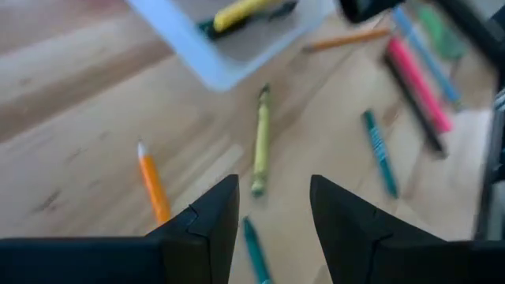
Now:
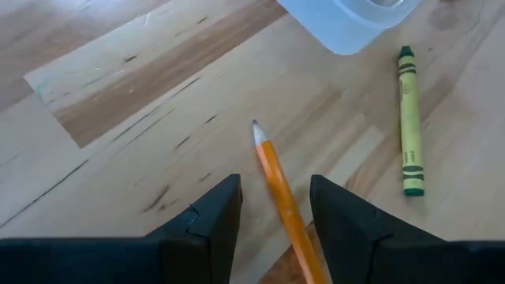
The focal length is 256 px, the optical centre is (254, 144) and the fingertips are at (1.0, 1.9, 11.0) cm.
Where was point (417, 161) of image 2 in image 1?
[262, 169]
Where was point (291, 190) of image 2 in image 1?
[166, 193]
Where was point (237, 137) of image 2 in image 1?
[122, 152]
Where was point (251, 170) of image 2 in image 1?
[133, 178]
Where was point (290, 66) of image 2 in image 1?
[174, 97]
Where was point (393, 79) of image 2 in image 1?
[255, 111]
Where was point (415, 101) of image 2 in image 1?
[266, 126]
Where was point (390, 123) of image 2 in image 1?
[249, 142]
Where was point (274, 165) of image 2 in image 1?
[154, 174]
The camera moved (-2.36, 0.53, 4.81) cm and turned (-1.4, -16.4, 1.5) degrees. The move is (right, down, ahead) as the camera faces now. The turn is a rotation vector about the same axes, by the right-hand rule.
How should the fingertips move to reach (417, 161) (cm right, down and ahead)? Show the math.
In image 1: (262, 169)
Lens distortion: small
With the camera's turn undone = (262, 169) rotated by (1.4, 16.4, -1.5) degrees = (339, 163)
Disparity in x = 339 - 417 = -78 px
Pixels from centre = 339 - 254 = 85 px
Depth = (focal length * move right - pixels from centre * move ahead) / disparity = (256 * (-2.36) - 85 * 4.81) / (-78) = (-604.16 - 408.85) / (-78) = -1013.01 / (-78) = 13.0 cm
Right of the camera = (x - centre x) * depth / focal length = (417 - 254) * 13.0 / 256 = 8.3 cm
Down from the camera = (y - centre y) * depth / focal length = (161 - 144) * 13.0 / 256 = 0.9 cm
Offset = (right, down, depth) - fingertips = (8.3, 0.9, 13.0) - (1.0, 1.9, 11.0) = (7.3, -1.0, 2.0) cm
If I closed now, would that point be between the fingertips? no
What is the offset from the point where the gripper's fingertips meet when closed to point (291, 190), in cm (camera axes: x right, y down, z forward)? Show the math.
In image 1: (166, 193)
Lens distortion: small
With the camera's turn undone = (166, 193) rotated by (1.4, 16.4, -1.5) degrees = (244, 185)
Disparity in x = 244 - 291 = -47 px
Pixels from centre = 244 - 254 = -10 px
Depth = (focal length * move right - pixels from centre * move ahead) / disparity = (256 * (-2.36) - (-10) * 4.81) / (-47) = (-604.16 - (-48.1)) / (-47) = -556.06 / (-47) = 11.8 cm
Right of the camera = (x - centre x) * depth / focal length = (291 - 254) * 11.8 / 256 = 1.7 cm
Down from the camera = (y - centre y) * depth / focal length = (190 - 144) * 11.8 / 256 = 2.1 cm
Offset = (right, down, depth) - fingertips = (1.7, 2.1, 11.8) - (1.0, 1.9, 11.0) = (0.7, 0.2, 0.8) cm
If I closed now, would that point be between the fingertips? maybe
